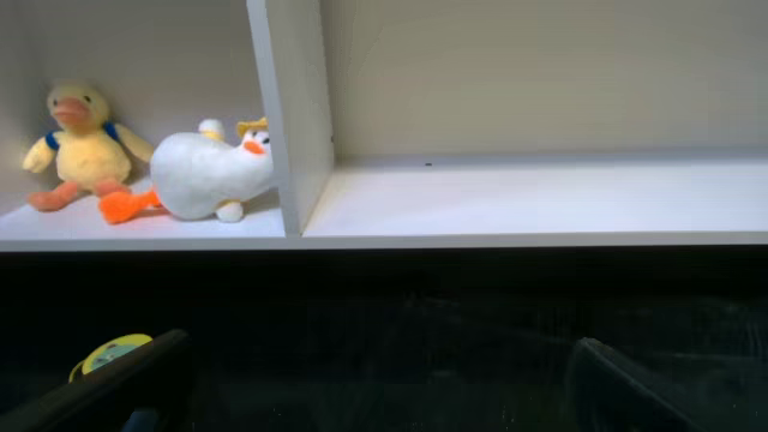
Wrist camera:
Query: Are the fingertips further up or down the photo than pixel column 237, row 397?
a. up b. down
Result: a
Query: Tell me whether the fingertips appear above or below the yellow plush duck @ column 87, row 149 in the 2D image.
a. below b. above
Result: a
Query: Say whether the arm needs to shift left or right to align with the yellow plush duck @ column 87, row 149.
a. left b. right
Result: a
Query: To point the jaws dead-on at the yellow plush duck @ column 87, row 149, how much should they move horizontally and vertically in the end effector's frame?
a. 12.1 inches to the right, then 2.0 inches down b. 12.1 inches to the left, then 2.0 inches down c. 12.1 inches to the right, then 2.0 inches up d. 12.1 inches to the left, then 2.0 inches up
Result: b
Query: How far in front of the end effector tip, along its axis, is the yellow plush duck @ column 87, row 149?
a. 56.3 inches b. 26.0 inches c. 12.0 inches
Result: c
